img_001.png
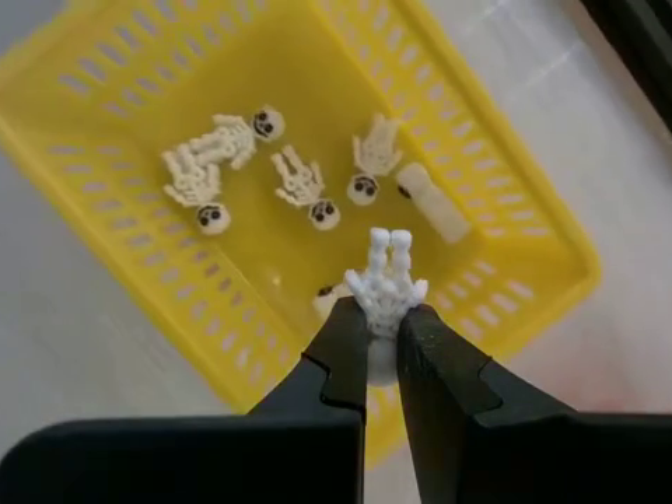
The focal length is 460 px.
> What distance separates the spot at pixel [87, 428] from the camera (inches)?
1.4 in
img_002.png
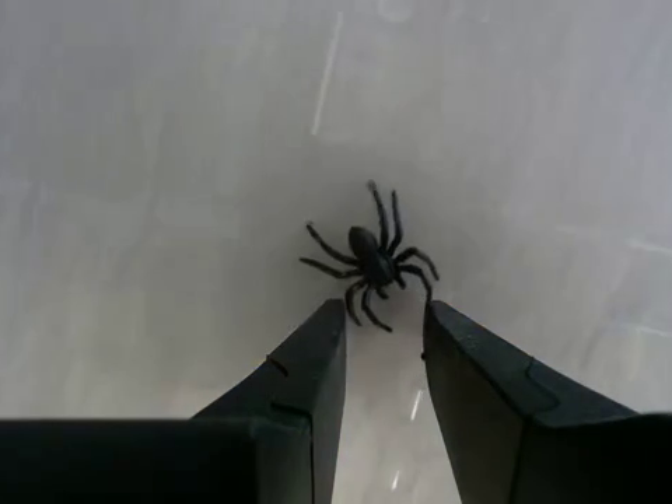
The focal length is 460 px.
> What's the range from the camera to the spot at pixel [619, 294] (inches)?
4.3 in
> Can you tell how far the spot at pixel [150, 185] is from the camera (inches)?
4.3 in
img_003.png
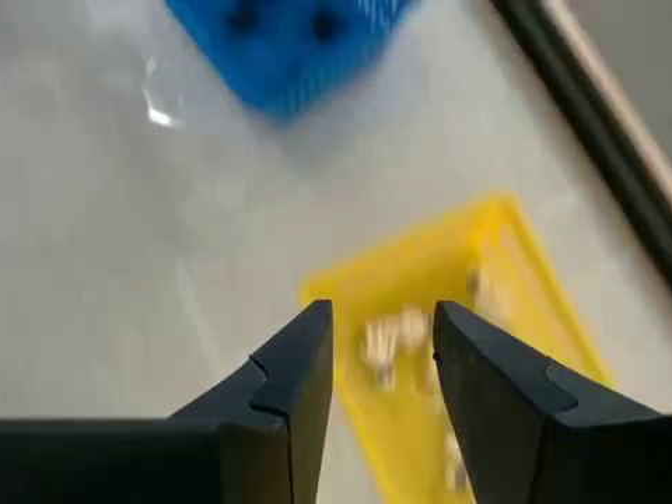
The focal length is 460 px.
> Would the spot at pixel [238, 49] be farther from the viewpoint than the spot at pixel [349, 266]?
yes
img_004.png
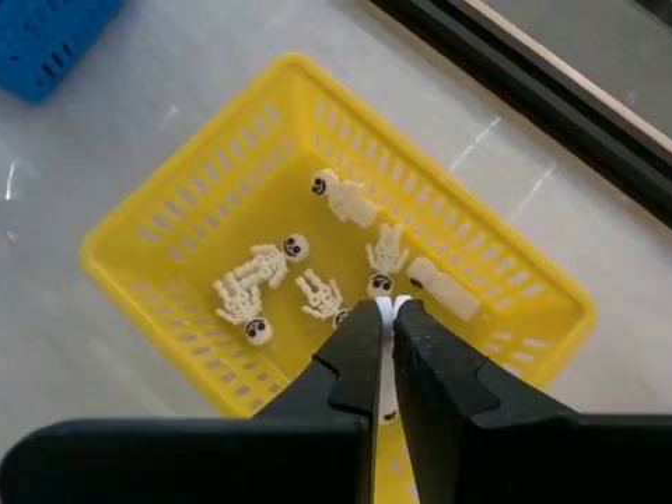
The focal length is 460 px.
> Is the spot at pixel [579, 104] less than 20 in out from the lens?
yes
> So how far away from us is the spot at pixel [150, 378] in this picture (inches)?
8.2 in
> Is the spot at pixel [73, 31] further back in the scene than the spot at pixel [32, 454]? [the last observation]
yes
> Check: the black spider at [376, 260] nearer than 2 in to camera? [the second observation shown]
no
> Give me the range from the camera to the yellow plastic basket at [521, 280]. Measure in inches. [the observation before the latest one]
9.0 in
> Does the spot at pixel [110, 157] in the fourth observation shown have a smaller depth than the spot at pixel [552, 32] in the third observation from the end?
no
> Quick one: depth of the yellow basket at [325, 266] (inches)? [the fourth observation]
8.3 in
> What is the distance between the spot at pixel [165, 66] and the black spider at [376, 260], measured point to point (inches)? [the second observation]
2.6 in
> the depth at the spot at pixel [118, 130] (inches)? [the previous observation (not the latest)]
11.7 in
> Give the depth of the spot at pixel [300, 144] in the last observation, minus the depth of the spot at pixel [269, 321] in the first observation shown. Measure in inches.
1.4 in
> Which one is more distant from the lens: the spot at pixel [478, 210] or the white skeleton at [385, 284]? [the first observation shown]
the spot at pixel [478, 210]
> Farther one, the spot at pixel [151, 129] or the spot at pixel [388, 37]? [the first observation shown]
the spot at pixel [151, 129]
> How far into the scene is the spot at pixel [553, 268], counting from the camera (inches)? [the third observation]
10.4 in
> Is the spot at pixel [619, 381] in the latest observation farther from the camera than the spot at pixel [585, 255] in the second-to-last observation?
no
